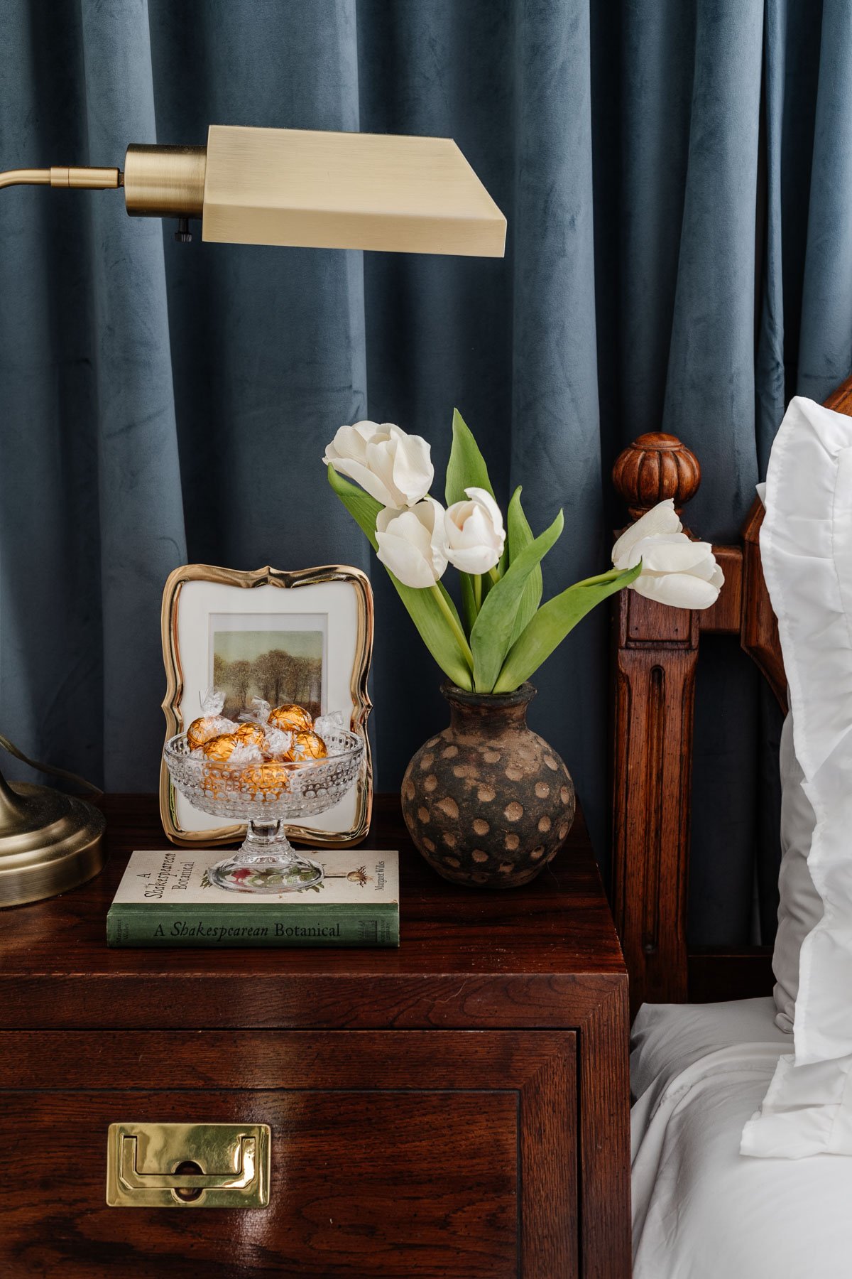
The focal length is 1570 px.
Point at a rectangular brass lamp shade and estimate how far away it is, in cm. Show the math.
Pixel: (321, 191)
Endpoints: (124, 173), (500, 211)
Apparent size = sqrt((500 - 124)^2 + (211 - 173)^2) = 378 px
True size: about 22.8 cm
Distance from the camera = focal length * true size / apparent size = 1570 * 22.8 / 378 = 94.7 cm
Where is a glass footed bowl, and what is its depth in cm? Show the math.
Pixel: (267, 808)
Endpoints: (193, 806), (349, 788)
Apparent size = sqrt((349 - 193)^2 + (806 - 788)^2) = 157 px
True size: about 10.2 cm
Distance from the camera = focal length * true size / apparent size = 1570 * 10.2 / 157 = 102.0 cm
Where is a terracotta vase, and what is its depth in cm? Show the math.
Pixel: (487, 792)
Endpoints: (484, 695), (489, 887)
Apparent size = sqrt((489 - 484)^2 + (887 - 695)^2) = 192 px
True size: about 12.9 cm
Distance from the camera = focal length * true size / apparent size = 1570 * 12.9 / 192 = 105.5 cm
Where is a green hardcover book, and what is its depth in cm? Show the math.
Pixel: (254, 917)
Endpoints: (108, 909), (397, 902)
Apparent size = sqrt((397 - 108)^2 + (909 - 902)^2) = 289 px
True size: about 18.3 cm
Distance from the camera = focal length * true size / apparent size = 1570 * 18.3 / 289 = 99.4 cm
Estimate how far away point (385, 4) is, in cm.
125.4
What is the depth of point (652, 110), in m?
1.219
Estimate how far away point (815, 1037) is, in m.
0.989
